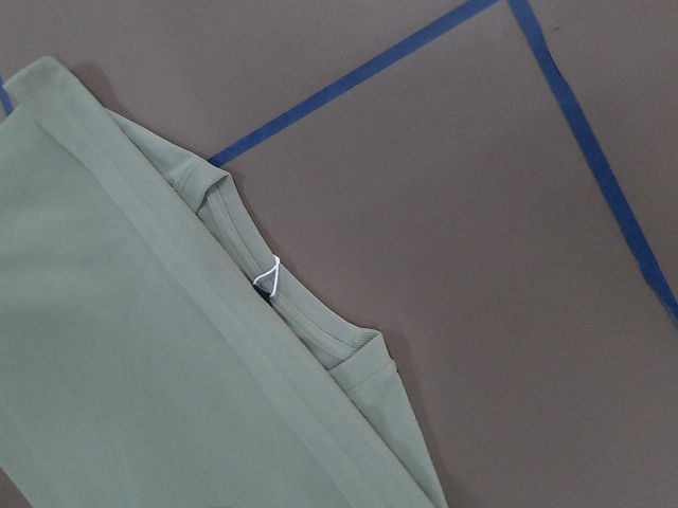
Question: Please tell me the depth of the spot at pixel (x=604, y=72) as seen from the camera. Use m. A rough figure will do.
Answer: 0.28 m

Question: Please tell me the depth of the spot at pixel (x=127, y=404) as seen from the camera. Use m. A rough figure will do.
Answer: 0.39 m

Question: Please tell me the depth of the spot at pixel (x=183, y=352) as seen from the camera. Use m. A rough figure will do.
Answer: 0.37 m

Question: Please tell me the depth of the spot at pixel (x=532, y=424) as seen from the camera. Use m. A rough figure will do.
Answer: 0.30 m

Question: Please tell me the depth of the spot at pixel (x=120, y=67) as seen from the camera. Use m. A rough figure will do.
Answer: 0.38 m

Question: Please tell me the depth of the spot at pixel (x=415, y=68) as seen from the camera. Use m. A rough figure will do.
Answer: 0.32 m

